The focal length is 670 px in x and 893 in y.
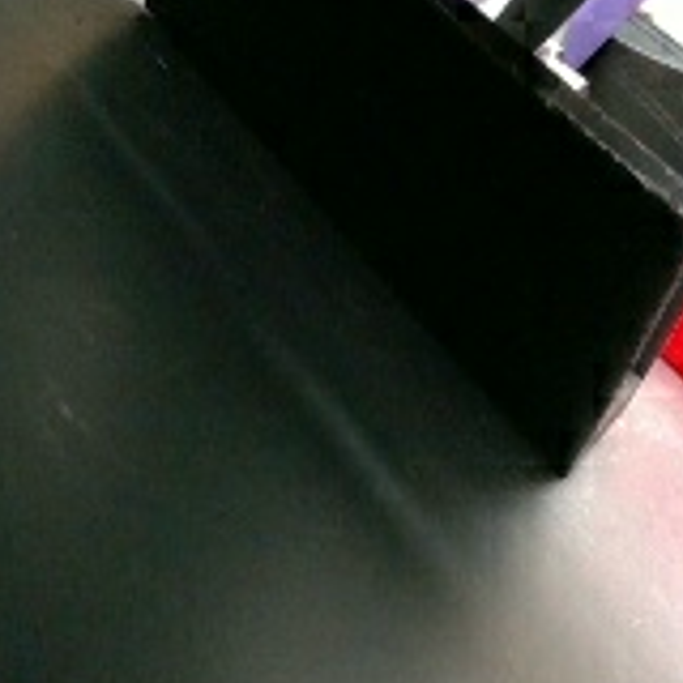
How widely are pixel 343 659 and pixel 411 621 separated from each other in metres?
0.010

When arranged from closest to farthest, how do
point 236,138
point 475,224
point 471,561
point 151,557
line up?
point 151,557 → point 471,561 → point 475,224 → point 236,138

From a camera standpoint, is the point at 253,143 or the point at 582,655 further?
the point at 253,143

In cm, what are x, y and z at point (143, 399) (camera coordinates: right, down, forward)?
(-1.8, 0.4, 6.1)

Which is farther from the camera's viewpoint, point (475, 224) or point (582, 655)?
point (475, 224)

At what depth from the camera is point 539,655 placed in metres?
0.071

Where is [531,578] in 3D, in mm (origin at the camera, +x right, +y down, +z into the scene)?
(23, 21, 80)

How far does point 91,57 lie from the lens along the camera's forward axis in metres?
0.113

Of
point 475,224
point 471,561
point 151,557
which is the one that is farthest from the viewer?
point 475,224

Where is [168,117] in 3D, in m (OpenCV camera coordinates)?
(-0.030, -0.029, 0.115)

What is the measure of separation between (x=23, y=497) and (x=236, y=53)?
0.319 ft

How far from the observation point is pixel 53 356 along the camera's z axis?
0.188ft

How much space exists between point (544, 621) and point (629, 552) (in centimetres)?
3.8

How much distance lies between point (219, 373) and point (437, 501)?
28 mm

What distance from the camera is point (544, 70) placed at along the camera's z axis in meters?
0.084

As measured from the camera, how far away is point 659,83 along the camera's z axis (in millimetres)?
160

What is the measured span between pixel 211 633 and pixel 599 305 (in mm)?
60

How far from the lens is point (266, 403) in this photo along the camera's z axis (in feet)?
0.238

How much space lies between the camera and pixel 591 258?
3.30 inches

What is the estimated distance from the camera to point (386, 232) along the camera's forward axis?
0.115m

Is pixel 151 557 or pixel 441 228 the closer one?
pixel 151 557

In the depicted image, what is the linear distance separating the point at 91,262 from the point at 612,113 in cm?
14.2

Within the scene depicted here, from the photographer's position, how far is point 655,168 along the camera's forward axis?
0.249ft
